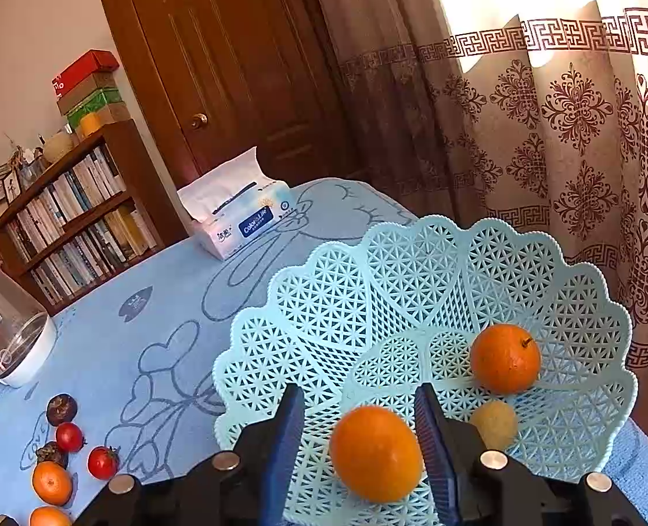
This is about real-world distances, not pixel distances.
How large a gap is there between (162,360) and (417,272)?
0.246 m

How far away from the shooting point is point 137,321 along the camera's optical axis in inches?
15.61

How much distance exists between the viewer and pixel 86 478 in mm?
213

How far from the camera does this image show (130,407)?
10.67 inches

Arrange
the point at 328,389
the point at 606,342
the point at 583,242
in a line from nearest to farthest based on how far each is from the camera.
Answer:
the point at 606,342
the point at 328,389
the point at 583,242

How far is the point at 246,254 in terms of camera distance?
42.8 centimetres

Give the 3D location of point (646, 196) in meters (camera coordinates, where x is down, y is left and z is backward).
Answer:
(-0.084, -0.332, -0.255)

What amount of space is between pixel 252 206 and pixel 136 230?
1031mm

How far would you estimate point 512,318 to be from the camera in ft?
0.667

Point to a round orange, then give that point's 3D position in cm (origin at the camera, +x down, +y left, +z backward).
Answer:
(376, 454), at (7.1, -1.9, -11.8)

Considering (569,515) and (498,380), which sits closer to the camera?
(569,515)

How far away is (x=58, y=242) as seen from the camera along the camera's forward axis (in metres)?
1.209

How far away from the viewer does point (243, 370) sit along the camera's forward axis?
0.189 meters

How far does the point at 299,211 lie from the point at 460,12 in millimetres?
523

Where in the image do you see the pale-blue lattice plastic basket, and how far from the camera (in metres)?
(564, 296), 0.175 metres

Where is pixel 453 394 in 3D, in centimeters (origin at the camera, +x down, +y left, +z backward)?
(7.3, -7.3, -18.2)

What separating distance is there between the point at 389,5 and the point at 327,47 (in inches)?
18.88

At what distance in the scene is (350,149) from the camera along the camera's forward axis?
1.397m

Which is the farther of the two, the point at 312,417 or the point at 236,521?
the point at 312,417
